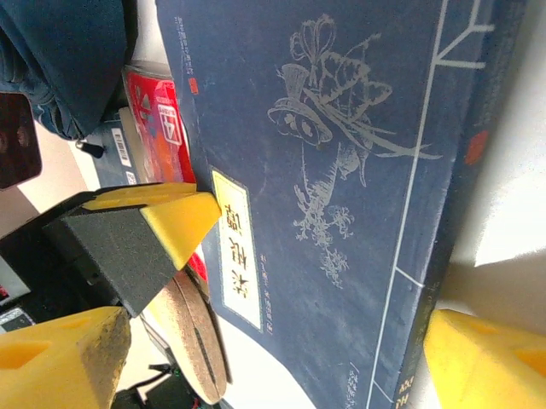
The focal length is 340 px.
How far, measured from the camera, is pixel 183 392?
1.580 feet

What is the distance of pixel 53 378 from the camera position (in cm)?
6.4

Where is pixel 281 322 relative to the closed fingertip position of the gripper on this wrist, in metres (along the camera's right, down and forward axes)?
(0.003, 0.024, 0.070)

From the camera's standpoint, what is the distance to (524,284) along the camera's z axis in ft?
0.256

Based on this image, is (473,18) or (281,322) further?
(281,322)

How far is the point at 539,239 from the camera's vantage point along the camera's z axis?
0.072m

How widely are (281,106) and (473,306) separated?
0.259ft

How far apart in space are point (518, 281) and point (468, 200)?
0.073 feet

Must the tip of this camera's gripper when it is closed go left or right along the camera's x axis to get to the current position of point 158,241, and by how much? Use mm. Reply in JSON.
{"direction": "left", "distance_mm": 53}

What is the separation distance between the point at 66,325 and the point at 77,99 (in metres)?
0.192

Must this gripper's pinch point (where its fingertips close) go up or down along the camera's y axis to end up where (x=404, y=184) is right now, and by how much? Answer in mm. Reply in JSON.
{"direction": "up", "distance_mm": 38}

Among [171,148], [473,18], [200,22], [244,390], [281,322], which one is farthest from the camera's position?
[244,390]

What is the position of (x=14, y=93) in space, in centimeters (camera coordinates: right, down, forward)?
(-12.4, -5.4, 16.1)

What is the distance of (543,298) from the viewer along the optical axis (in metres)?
0.076

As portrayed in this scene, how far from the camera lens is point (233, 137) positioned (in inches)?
5.29

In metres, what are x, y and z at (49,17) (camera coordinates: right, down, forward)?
(-0.110, -0.093, 0.165)

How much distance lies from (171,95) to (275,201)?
0.304 feet

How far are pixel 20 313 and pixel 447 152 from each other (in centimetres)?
16.1

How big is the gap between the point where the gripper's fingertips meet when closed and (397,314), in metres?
0.034

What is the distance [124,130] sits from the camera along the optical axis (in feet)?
0.870

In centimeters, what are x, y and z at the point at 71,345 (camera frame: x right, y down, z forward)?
(-4.2, 2.9, 6.9)

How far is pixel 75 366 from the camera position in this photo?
71mm

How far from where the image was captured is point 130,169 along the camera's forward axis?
11.44 inches

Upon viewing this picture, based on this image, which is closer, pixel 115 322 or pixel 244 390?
pixel 115 322

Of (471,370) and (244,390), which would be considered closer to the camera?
(471,370)

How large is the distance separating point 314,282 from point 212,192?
7.5cm

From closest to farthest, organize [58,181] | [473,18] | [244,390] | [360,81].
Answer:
[473,18], [360,81], [244,390], [58,181]
